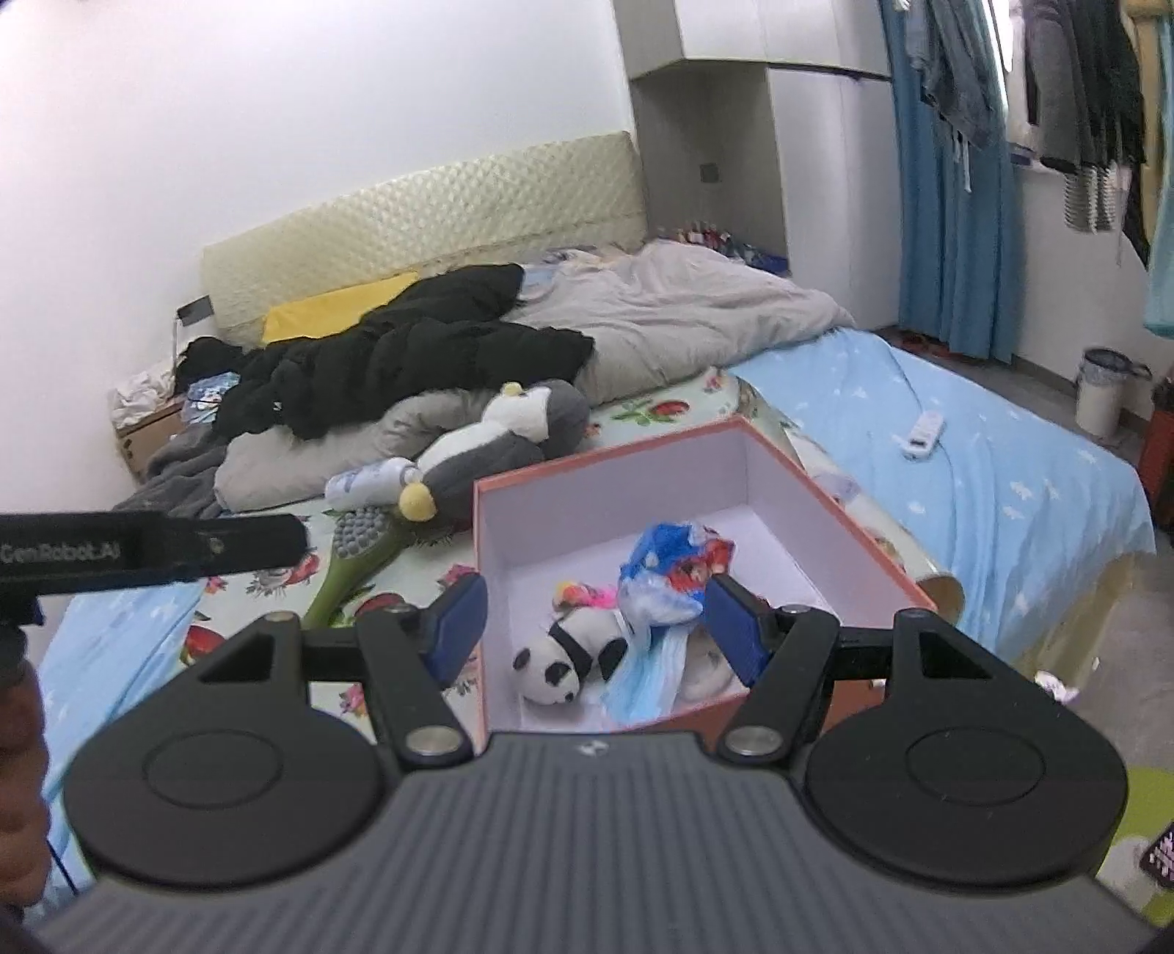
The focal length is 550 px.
The white remote sits toward which compass direction, west or east, if this photo was taken with the camera level and looking north?
A: east B: west
Answer: A
Which half of a non-mirrored copy of this photo contains the white remote, left or right?
A: left B: right
Answer: B
